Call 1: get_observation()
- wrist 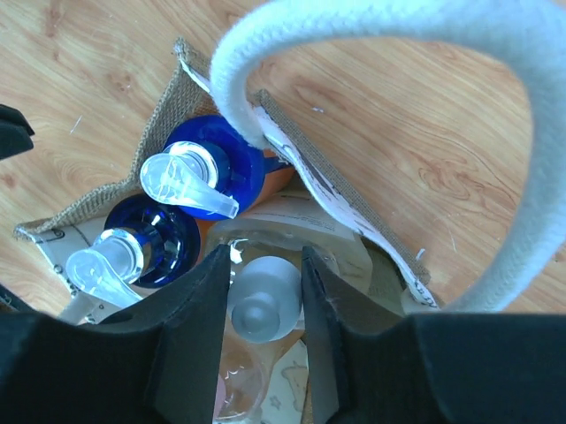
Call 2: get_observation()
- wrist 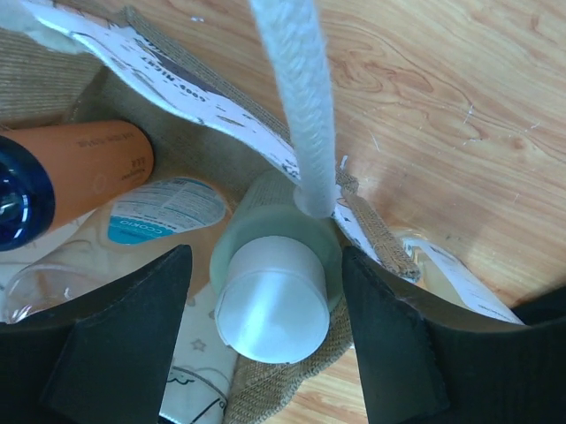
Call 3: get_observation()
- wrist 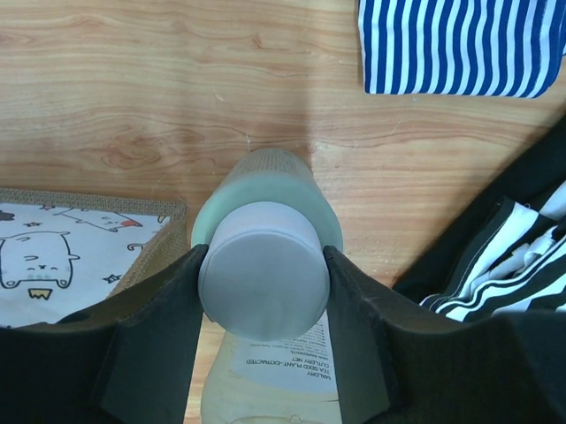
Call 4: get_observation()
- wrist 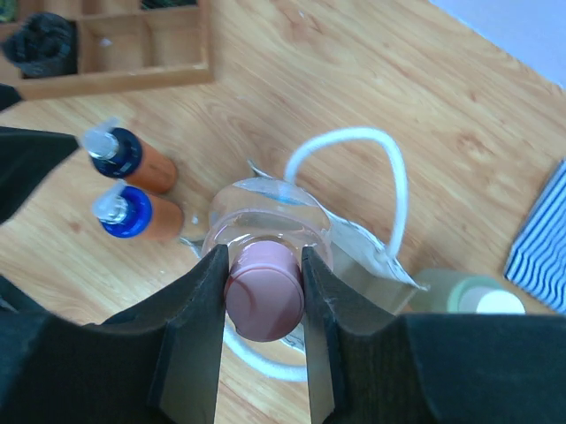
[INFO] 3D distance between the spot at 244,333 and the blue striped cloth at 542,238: 51.2cm
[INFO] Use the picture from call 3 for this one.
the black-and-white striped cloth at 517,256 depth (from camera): 24.8cm
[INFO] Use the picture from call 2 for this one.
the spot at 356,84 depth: 25.6cm
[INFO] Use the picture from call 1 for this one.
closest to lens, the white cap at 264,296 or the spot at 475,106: The white cap at 264,296
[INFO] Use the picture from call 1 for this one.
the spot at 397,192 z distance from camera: 29.1cm
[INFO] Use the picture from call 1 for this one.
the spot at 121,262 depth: 15.7cm
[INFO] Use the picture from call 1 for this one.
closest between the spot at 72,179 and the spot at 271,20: The spot at 271,20
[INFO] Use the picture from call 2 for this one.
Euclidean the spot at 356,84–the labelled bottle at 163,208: 16.5cm
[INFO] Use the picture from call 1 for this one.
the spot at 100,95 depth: 32.5cm
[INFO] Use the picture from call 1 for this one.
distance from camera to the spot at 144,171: 13.3cm
